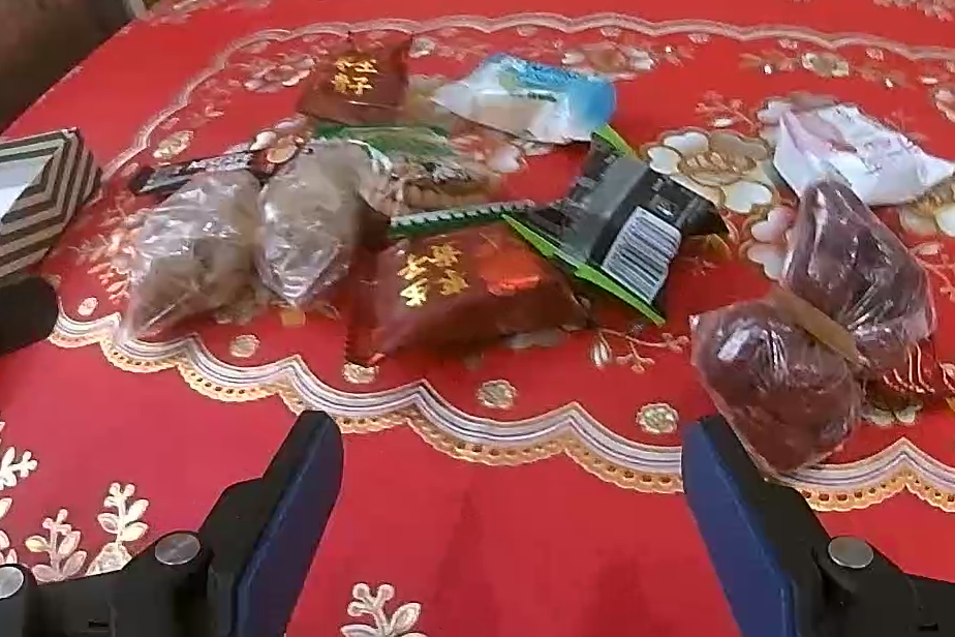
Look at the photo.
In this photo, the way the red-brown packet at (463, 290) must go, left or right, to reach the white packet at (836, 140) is right.
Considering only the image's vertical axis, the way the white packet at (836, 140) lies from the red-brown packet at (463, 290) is up.
